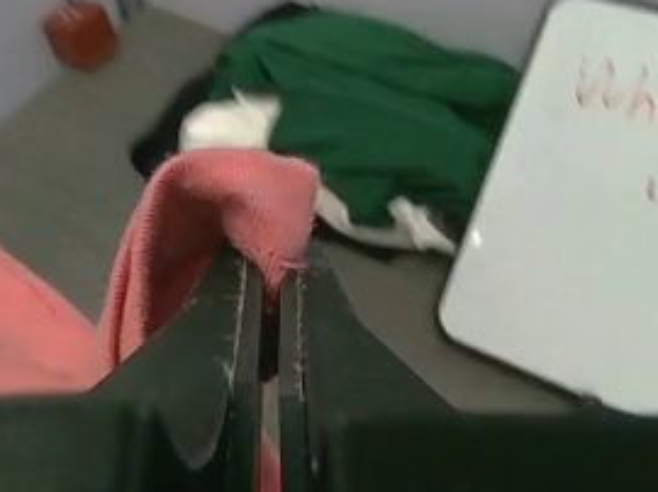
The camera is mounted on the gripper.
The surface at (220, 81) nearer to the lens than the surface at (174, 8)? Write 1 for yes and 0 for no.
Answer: 1
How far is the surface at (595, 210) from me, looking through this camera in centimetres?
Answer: 72.4 cm.
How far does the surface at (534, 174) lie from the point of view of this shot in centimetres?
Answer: 74.4 cm.
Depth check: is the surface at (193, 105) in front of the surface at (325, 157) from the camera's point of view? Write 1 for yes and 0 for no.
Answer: 0
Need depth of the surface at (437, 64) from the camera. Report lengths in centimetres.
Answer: 82.2 cm.
